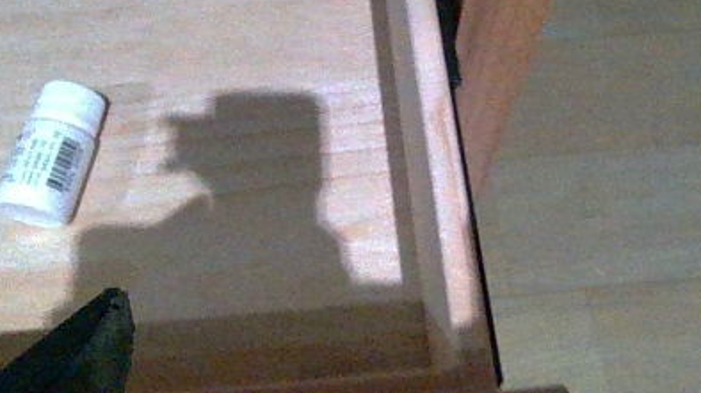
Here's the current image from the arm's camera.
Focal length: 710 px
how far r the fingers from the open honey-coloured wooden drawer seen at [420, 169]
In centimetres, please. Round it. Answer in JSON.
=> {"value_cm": 15}
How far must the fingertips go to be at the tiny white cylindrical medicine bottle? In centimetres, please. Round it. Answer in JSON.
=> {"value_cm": 23}
